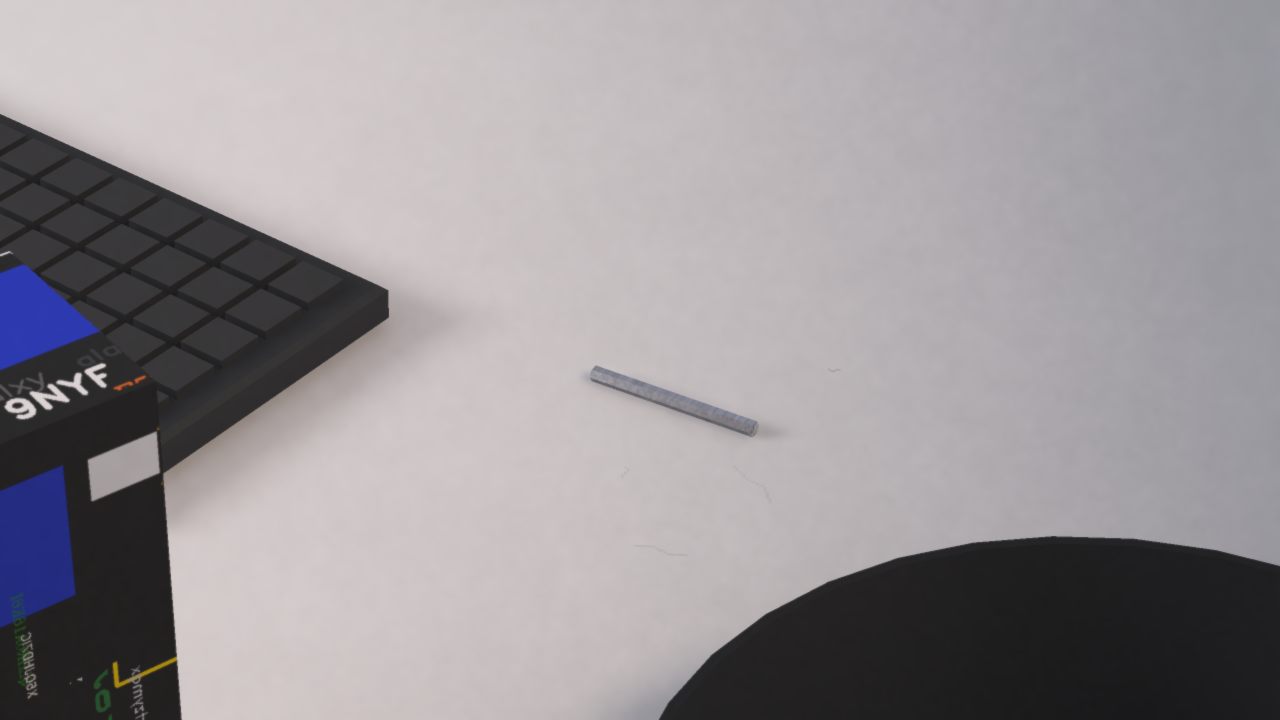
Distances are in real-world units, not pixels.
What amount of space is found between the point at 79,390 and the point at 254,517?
0.780ft

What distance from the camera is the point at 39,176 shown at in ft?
3.271

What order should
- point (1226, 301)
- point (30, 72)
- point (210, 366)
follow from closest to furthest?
point (210, 366) → point (1226, 301) → point (30, 72)

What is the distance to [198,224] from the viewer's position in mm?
978

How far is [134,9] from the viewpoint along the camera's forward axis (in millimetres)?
1117

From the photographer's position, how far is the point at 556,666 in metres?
0.836

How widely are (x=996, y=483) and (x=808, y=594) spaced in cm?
13.1

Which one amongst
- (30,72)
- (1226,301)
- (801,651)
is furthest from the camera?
(30,72)

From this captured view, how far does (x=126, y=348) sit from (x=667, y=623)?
0.610 feet

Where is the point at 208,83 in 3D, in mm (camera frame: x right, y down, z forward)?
(-147, -94, 1077)

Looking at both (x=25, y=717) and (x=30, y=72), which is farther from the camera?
(x=30, y=72)

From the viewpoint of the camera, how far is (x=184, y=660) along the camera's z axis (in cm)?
83.4

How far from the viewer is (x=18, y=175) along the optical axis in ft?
3.277

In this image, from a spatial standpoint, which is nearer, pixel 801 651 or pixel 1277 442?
pixel 801 651

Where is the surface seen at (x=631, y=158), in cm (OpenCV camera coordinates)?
(-0.3, -6.6, 104.5)

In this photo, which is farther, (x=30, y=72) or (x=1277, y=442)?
(x=30, y=72)

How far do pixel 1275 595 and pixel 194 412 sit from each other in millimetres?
307

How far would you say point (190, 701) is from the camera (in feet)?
2.693

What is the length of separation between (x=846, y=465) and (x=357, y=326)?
0.155 metres

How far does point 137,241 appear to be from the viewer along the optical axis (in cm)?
96.5

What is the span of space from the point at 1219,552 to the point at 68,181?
0.389 meters

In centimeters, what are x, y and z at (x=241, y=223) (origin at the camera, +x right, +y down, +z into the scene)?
(-12.3, -4.2, 98.1)

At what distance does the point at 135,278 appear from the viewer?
0.949 m
